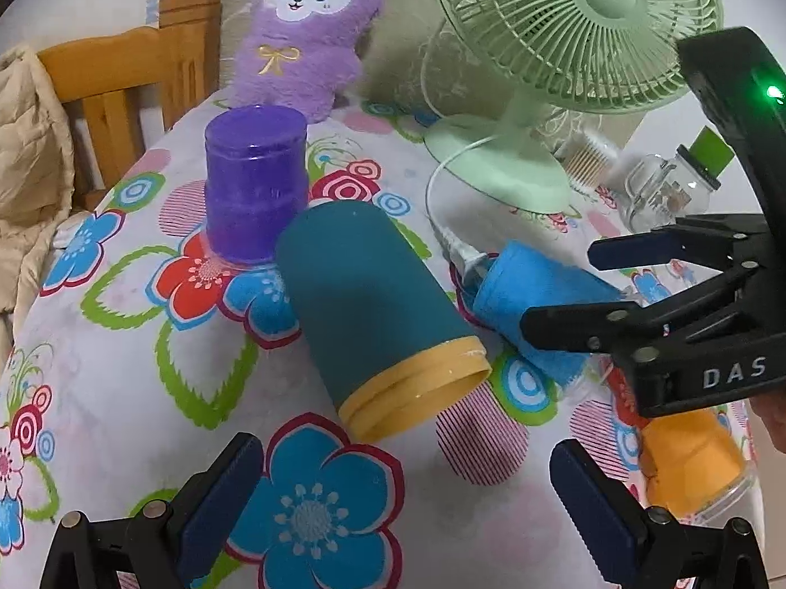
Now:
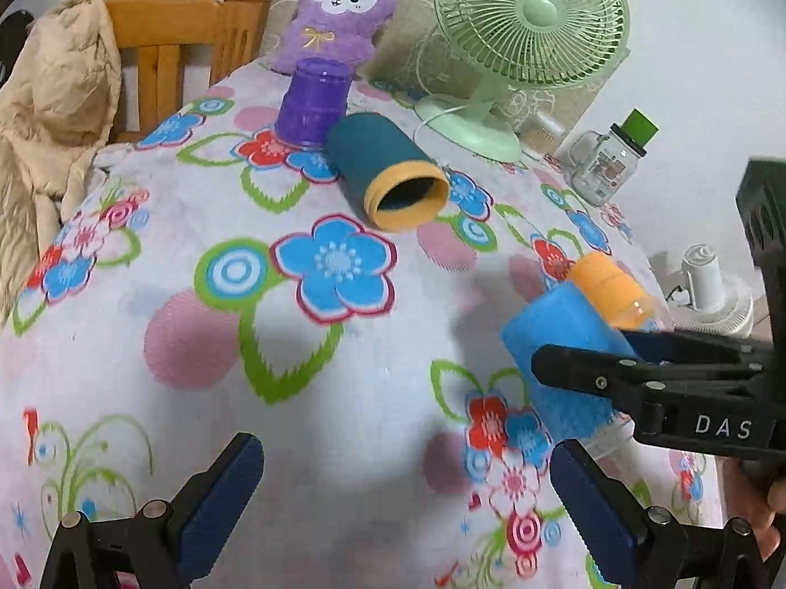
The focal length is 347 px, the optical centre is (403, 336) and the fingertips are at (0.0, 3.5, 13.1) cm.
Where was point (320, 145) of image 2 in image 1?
[272, 260]
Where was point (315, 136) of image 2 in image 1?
[259, 249]
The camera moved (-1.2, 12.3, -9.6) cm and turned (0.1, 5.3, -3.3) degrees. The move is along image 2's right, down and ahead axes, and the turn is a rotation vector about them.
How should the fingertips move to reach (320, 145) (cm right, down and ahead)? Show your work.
In image 1: (272, 260)
Lens distortion: too large to triangulate
Depth ≈ 26.9 cm
Right of the camera ≈ -7.5 cm
Down from the camera ≈ -17.0 cm
From the fingertips = (right, down, depth) − fingertips = (-7.5, -17.0, 26.9) − (0.0, 3.5, 13.1) = (-7.5, -20.5, 13.8) cm
Between the fingers? no
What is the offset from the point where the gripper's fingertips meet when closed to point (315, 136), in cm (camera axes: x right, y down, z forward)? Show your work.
In image 1: (259, 249)
Lens distortion: too large to triangulate
Depth ≈ 25.9 cm
Right of the camera ≈ -7.8 cm
Down from the camera ≈ -17.5 cm
From the fingertips = (right, down, depth) − fingertips = (-7.8, -17.5, 25.9) − (0.0, 3.5, 13.1) = (-7.8, -21.0, 12.8) cm
Between the fingers? no
